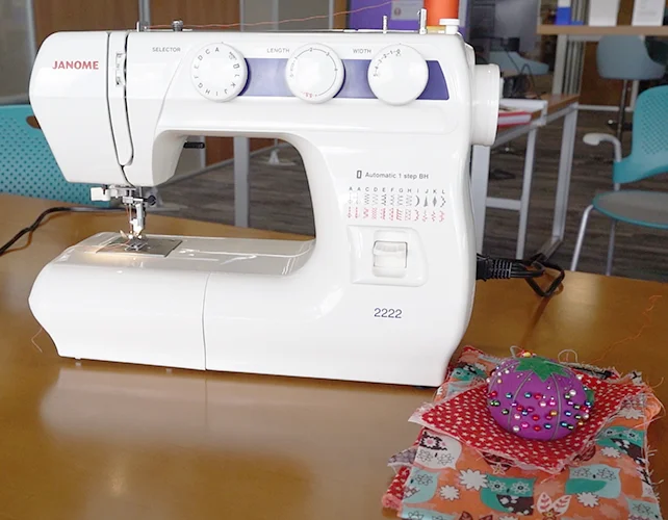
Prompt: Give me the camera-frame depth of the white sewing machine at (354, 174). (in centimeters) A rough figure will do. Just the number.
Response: 91

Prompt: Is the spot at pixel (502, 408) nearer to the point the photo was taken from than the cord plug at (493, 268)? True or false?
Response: True.

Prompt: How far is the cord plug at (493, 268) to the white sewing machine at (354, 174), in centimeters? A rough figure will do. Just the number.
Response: 22

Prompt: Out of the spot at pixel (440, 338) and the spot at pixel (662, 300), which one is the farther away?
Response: spot at pixel (662, 300)

